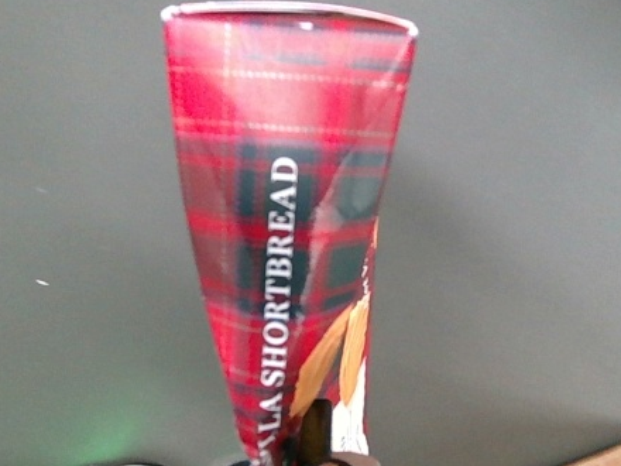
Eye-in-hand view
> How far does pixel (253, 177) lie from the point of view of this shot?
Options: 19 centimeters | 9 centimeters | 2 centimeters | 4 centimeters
9 centimeters
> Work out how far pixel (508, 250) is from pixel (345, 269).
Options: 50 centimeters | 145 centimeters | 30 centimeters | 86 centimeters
50 centimeters
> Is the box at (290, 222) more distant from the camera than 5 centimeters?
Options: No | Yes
Yes
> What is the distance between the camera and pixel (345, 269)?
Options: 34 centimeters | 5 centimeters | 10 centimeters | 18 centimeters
10 centimeters
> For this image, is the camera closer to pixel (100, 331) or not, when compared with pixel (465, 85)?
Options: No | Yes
No
